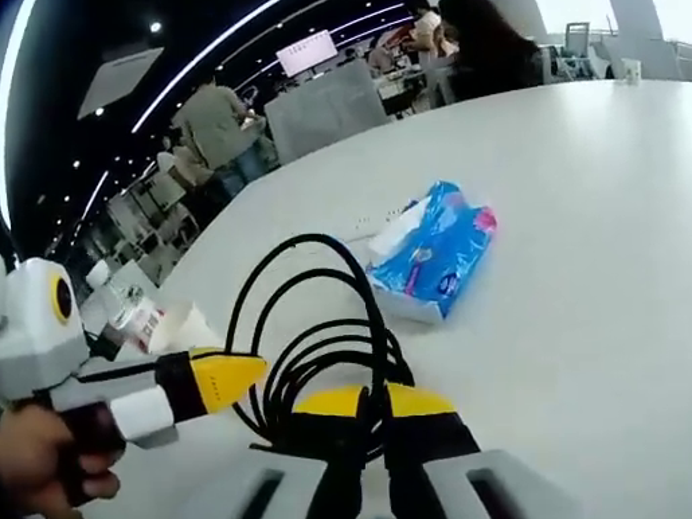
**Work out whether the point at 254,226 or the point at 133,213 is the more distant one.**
the point at 133,213

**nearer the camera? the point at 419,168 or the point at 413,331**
the point at 413,331

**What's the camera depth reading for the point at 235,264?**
around 50.5cm

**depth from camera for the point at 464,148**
around 45.4cm

